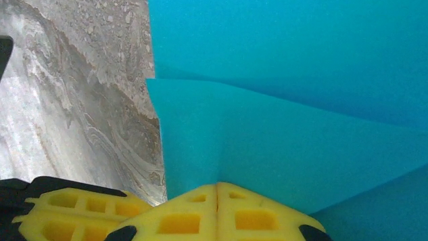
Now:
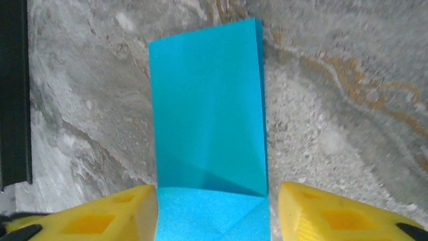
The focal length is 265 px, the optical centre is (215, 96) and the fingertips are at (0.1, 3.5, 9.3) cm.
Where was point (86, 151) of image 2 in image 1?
[38, 40]
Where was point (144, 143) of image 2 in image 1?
[122, 17]
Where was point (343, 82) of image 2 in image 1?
out of view
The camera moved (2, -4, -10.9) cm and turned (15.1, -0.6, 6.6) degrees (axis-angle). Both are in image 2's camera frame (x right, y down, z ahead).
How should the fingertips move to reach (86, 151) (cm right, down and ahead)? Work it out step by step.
Match in image 1: (38, 40)
Lens distortion: small
Without the rotation = (38, 40) rotated by (-15.1, 0.6, -6.6) degrees = (43, 131)
Parallax in x = 43 − 86 = -43 px
Pixels from centre = 43 − 215 = -172 px
Depth = (focal length × move right − pixels from centre × move ahead) ÷ parallax = (265 × 2 − (-172) × (-10.9)) ÷ (-43) = (530 − 1874.8) ÷ (-43) = -1344.8 ÷ (-43) = 31.3 cm
Right of the camera ≈ -15.3 cm
Down from the camera ≈ 6.6 cm
Offset = (right, down, depth) − fingertips = (-15.3, 6.6, 31.3) − (0.1, 3.5, 9.3) = (-15.4, 3.1, 22.0) cm
Would closing now pinch that exact spot? no
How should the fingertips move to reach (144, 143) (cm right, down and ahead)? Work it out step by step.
Match in image 1: (122, 17)
Lens distortion: small
Without the rotation = (122, 17) rotated by (-15.1, 0.6, -6.6) degrees = (124, 100)
Parallax in y = 100 − 143 = -43 px
Pixels from centre = 100 − 96 = 4 px
Depth = (focal length × move down − pixels from centre × move ahead) ÷ parallax = (265 × (-4) − 4 × (-10.9)) ÷ (-43) = (-1060 − (-43.6)) ÷ (-43) = -1016.4 ÷ (-43) = 23.6 cm
Right of the camera = (x − centre x) × depth ÷ focal length = (144 − 215) × 23.6 ÷ 265 = -6.3 cm
Down from the camera = (y − centre y) × depth ÷ focal length = (143 − 96) × 23.6 ÷ 265 = 4.2 cm
Offset = (right, down, depth) − fingertips = (-6.3, 4.2, 23.6) − (0.1, 3.5, 9.3) = (-6.4, 0.7, 14.3) cm
Would closing now pinch that exact spot? no
